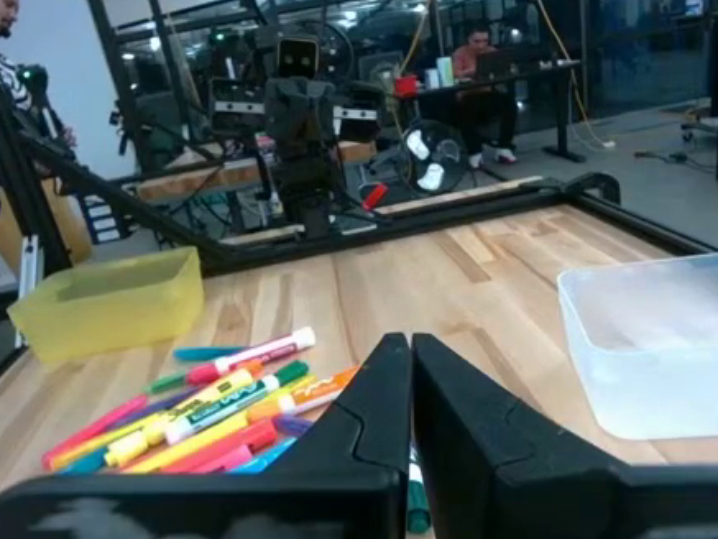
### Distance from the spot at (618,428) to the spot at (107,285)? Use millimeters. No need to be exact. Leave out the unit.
602

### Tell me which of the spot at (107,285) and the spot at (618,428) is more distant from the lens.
spot at (107,285)

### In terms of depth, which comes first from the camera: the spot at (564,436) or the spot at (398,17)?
spot at (564,436)

